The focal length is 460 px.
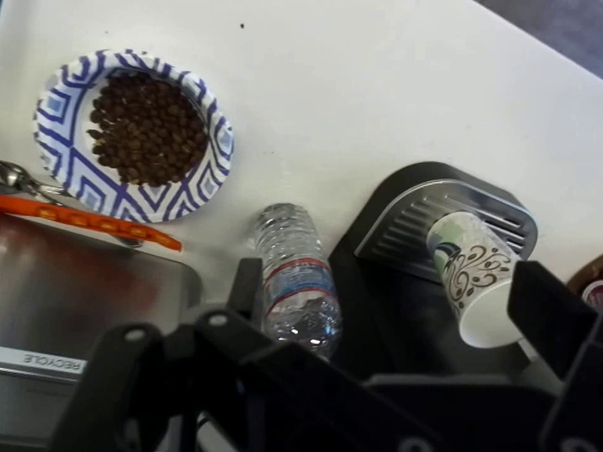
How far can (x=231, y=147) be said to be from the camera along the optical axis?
39.1 centimetres

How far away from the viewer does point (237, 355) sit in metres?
0.099

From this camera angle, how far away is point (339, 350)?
437 mm

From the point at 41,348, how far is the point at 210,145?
0.206 m

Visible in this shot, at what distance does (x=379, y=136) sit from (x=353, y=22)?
10.8 centimetres

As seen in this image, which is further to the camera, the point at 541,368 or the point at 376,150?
the point at 376,150

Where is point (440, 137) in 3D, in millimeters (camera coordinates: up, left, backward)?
(87, -135, -450)

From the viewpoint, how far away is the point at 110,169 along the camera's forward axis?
1.308ft

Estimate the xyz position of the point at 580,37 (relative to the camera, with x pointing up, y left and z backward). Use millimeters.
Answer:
(519, -766, -1275)

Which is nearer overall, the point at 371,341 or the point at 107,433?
the point at 107,433

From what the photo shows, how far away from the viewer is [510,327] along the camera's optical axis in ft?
1.318

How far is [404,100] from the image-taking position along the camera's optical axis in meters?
0.421

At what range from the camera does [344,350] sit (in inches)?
16.94

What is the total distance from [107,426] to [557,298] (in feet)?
0.393

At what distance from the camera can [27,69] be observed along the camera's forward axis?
35.6 centimetres

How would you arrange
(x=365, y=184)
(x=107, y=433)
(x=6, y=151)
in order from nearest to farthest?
1. (x=107, y=433)
2. (x=6, y=151)
3. (x=365, y=184)

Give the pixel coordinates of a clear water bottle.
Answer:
(295,263)

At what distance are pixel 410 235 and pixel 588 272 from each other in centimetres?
28.3
